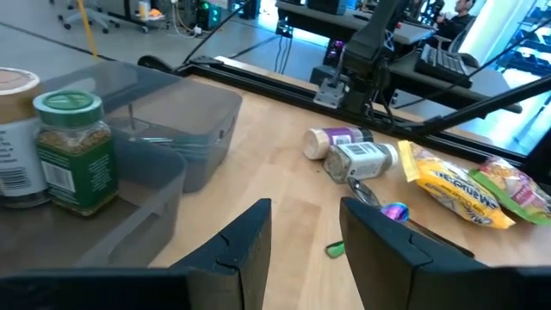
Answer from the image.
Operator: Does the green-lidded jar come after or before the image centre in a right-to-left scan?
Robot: after
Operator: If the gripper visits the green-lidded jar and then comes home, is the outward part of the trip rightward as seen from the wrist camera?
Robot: no
